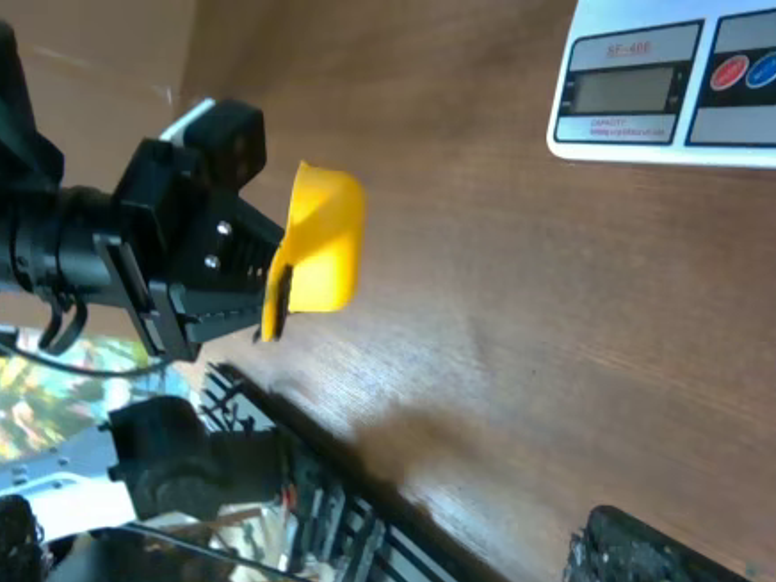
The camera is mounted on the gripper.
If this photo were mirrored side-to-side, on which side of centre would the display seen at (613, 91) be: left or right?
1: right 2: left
2
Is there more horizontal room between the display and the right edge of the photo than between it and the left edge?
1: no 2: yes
1
